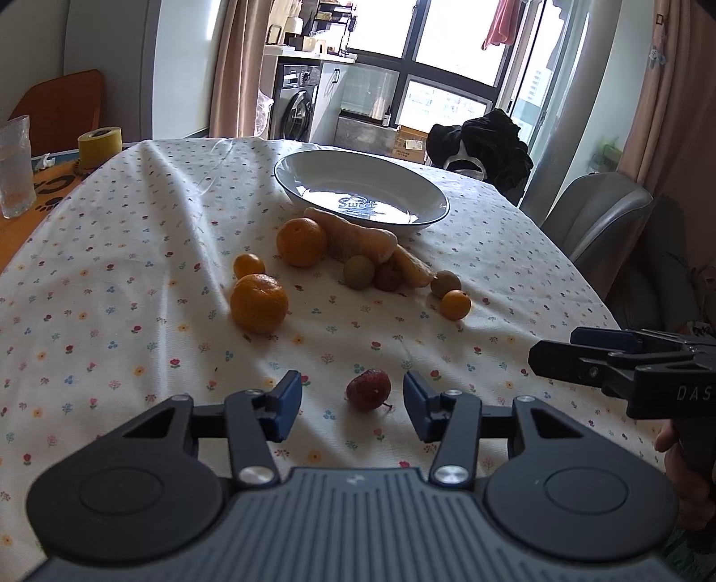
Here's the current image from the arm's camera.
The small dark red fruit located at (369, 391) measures 3 centimeters across.
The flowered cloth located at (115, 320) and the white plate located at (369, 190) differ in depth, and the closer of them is the flowered cloth.
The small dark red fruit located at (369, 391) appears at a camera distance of 19 centimeters.
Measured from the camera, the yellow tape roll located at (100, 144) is 37 centimeters away.
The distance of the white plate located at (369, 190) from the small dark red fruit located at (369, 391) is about 31 centimeters.
